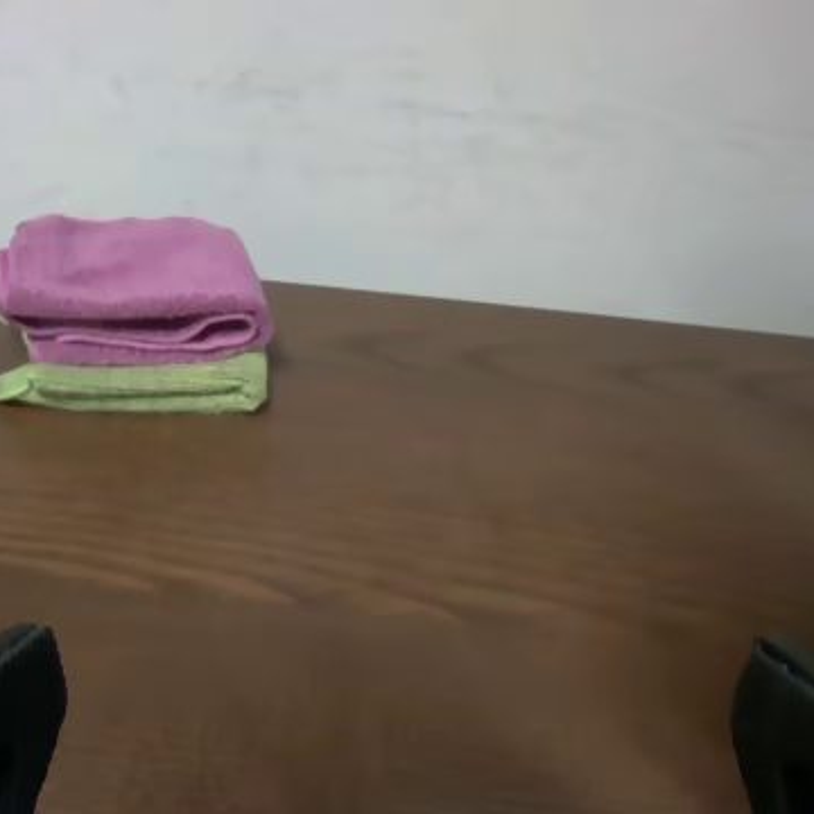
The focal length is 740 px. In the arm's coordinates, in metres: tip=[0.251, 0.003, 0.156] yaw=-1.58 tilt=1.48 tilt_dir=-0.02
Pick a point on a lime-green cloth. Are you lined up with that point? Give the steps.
Lime-green cloth: pixel (215, 385)
Spot straight below the gripper: below the picture
Error right in the picture: about -0.093 m
Error up in the picture: about 0.318 m
Picture right, in the arm's axes = (cos(yaw), sin(yaw)) = (cos(-1.58), sin(-1.58)) = (-0.009, -1.000)
Picture up, in the arm's axes = (-sin(yaw), cos(yaw)) = (1.000, -0.009)
Move = error right * picture right + error up * picture up = -0.093 * (-0.009, -1.000) + 0.318 * (1.000, -0.009) = (0.319, 0.090) m
Target = tip + move = (0.251, 0.003) + (0.319, 0.090) = (0.570, 0.093) m
Distance to move = sqrt(0.319^2 + 0.090^2) = 0.331 m
Lined up (within 0.02 m)? 0.331 >= 0.02, so no
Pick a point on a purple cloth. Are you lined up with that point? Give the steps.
Purple cloth: pixel (125, 292)
Spot straight below the gripper: below the picture
Error right in the picture: about -0.149 m
Error up in the picture: about 0.338 m
Picture right, in the arm's axes = (cos(yaw), sin(yaw)) = (cos(-1.58), sin(-1.58)) = (-0.009, -1.000)
Picture up, in the arm's axes = (-sin(yaw), cos(yaw)) = (1.000, -0.009)
Move = error right * picture right + error up * picture up = -0.149 * (-0.009, -1.000) + 0.338 * (1.000, -0.009) = (0.339, 0.146) m
Target = tip + move = (0.251, 0.003) + (0.339, 0.146) = (0.590, 0.149) m
Distance to move = sqrt(0.339^2 + 0.146^2) = 0.369 m
Lined up (within 0.02 m)? 0.369 >= 0.02, so no
